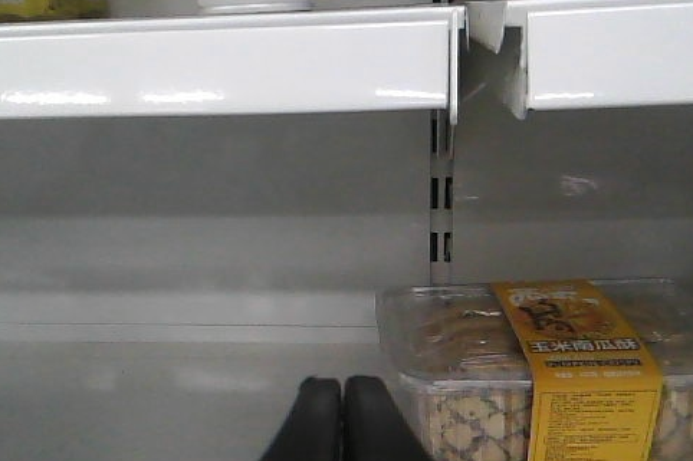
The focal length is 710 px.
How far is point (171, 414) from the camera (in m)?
0.571
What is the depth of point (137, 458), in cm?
51.6
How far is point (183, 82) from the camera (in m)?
0.240
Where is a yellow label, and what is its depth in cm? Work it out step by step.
Position in the image: (597, 381)
Edges: (533, 387), (656, 367)
Apparent size = √((656 - 533)² + (387 - 367)²) = 125 px
Actual size ≈ 7.2 cm
Depth = focal length · actual size / apparent size = 710 · 7.2 / 125 = 40.9 cm
